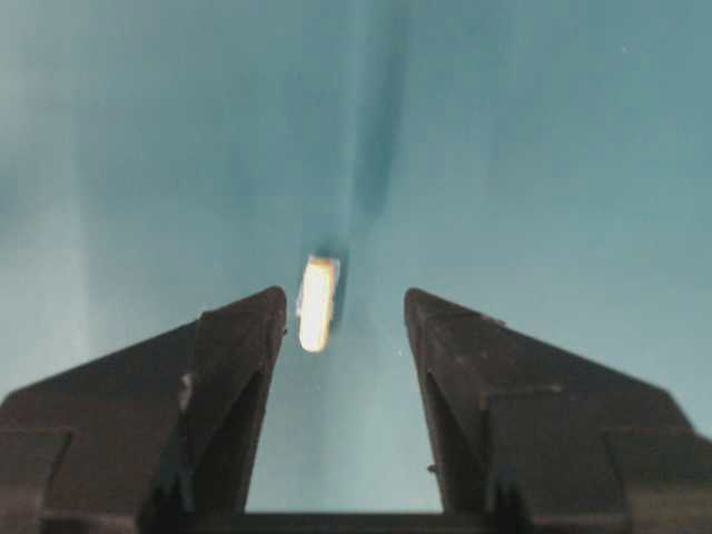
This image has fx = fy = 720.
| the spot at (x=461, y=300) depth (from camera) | 132 mm |
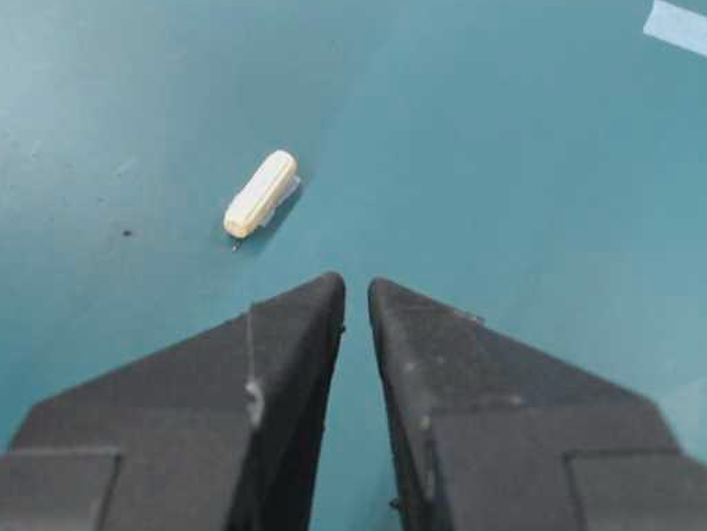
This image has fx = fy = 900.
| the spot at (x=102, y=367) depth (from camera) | 212 mm |
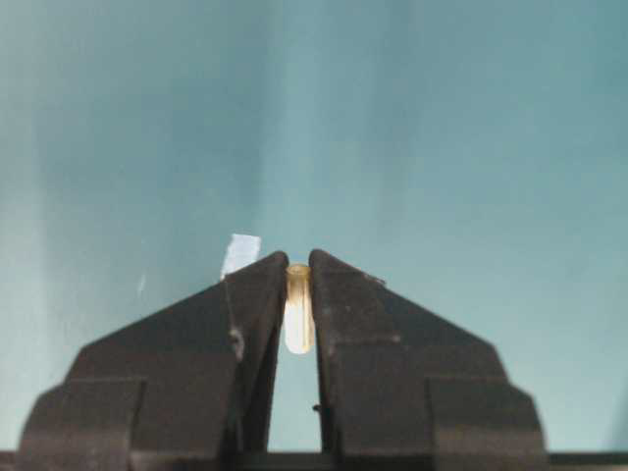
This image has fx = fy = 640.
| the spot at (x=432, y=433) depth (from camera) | 77 mm |
